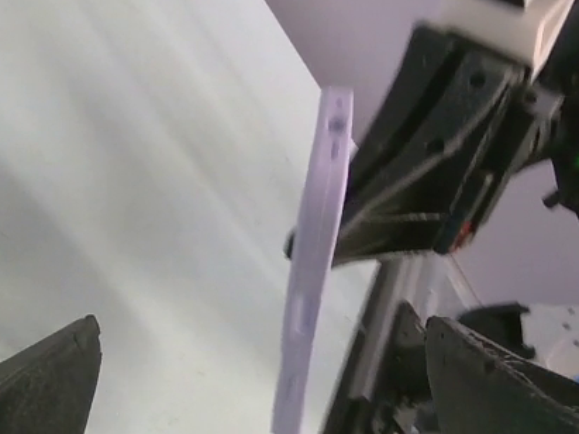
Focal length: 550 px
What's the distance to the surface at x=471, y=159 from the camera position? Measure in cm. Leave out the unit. 26.2
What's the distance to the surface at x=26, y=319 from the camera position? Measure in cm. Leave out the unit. 30.1
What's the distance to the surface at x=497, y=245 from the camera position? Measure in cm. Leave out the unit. 84.0
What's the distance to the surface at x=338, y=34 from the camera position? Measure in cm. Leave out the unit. 74.1
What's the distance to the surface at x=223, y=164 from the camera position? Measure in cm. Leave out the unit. 49.8
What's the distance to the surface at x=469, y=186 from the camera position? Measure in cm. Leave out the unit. 27.1
